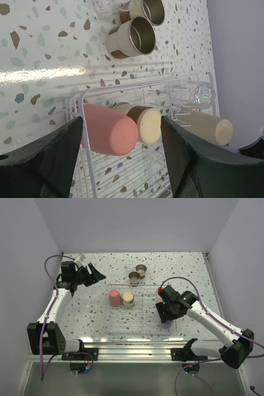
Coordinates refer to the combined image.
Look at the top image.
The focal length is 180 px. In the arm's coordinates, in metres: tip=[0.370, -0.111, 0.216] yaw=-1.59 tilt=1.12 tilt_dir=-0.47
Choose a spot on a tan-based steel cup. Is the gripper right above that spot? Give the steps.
Tan-based steel cup: at (143, 121)
Spot straight below the gripper: (44, 112)
Error right in the picture: about 0.125 m
Error up in the picture: about -0.016 m
Picture right, in the arm's axes = (cos(yaw), sin(yaw)) = (cos(-1.59), sin(-1.59)) = (-0.019, -1.000)
Picture up, in the arm's axes = (-sin(yaw), cos(yaw)) = (1.000, -0.019)
Move = error right * picture right + error up * picture up = 0.125 * (-0.019, -1.000) + (-0.016) * (1.000, -0.019) = (-0.018, -0.125) m
Goal = tip + move = (0.370, -0.111) + (-0.018, -0.125) = (0.352, -0.236) m
Distance to move = sqrt((-0.018)^2 + (-0.125)^2) = 0.126 m
Lined up (within 0.02 m)? 0.126 >= 0.02, so no
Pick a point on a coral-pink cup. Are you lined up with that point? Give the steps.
Coral-pink cup: at (108, 133)
Spot straight below the gripper: (44, 112)
Error right in the picture: about 0.043 m
Error up in the picture: about -0.025 m
Picture right, in the arm's axes = (cos(yaw), sin(yaw)) = (cos(-1.59), sin(-1.59)) = (-0.019, -1.000)
Picture up, in the arm's axes = (-sin(yaw), cos(yaw)) = (1.000, -0.019)
Move = error right * picture right + error up * picture up = 0.043 * (-0.019, -1.000) + (-0.025) * (1.000, -0.019) = (-0.026, -0.043) m
Goal = tip + move = (0.370, -0.111) + (-0.026, -0.043) = (0.344, -0.154) m
Distance to move = sqrt((-0.026)^2 + (-0.043)^2) = 0.050 m
Lined up (within 0.02 m)? 0.050 >= 0.02, so no
